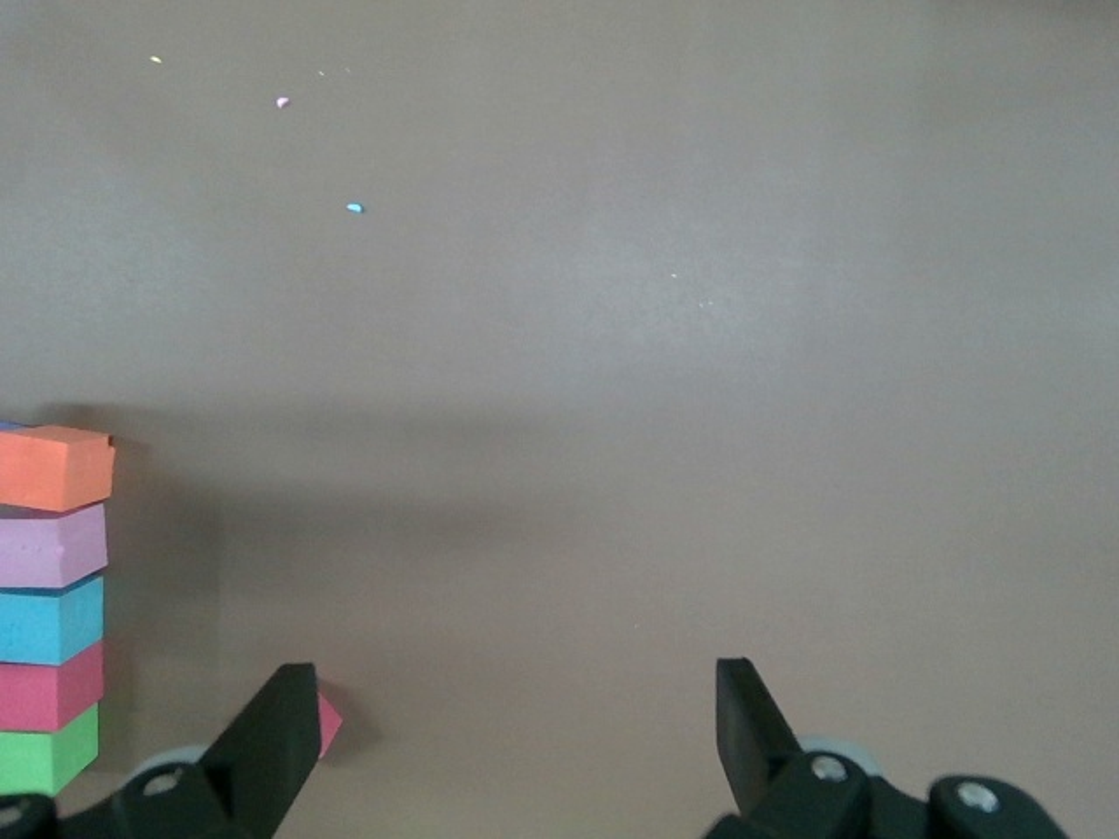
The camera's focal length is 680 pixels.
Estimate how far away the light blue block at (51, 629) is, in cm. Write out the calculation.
True size ≈ 6.5 cm
Edge pixels: (51, 589), (51, 665)
Apparent size = 665 − 589 = 76 px
Distance = focal length × true size ÷ apparent size = 680 × 6.5 ÷ 76 = 58.2 cm
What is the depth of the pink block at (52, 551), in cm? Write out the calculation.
True size ≈ 6.5 cm
Edge pixels: (51, 512), (54, 588)
Apparent size = √((54 − 51)² + (588 − 512)²) = 76 px
Distance = focal length × true size ÷ apparent size = 680 × 6.5 ÷ 76 = 58.2 cm
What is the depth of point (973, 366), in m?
0.611
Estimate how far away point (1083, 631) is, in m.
0.642
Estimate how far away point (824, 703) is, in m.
0.650
